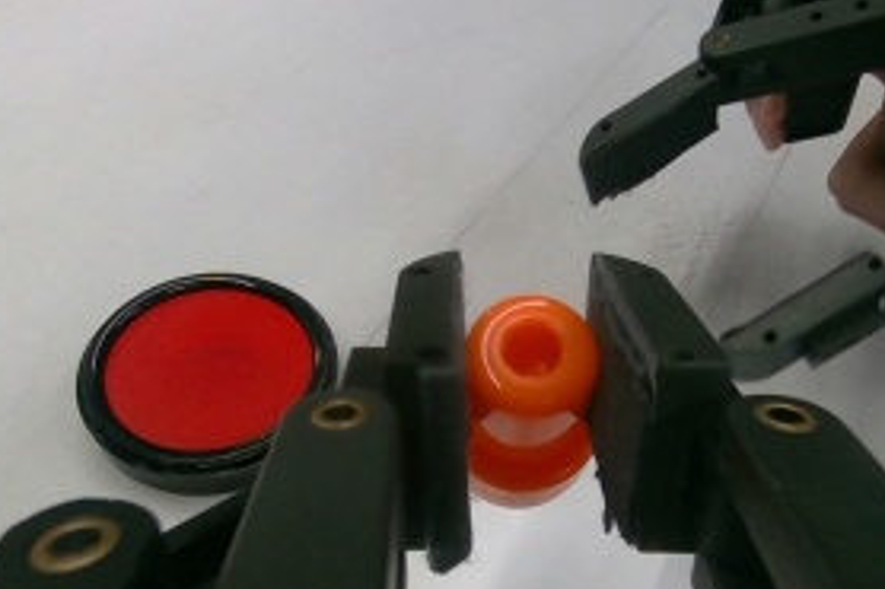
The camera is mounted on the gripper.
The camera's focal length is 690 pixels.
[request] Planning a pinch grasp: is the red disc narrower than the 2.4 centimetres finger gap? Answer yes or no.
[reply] no
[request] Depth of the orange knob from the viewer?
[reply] about 10 centimetres
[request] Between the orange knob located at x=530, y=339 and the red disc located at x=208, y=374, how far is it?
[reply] about 12 centimetres
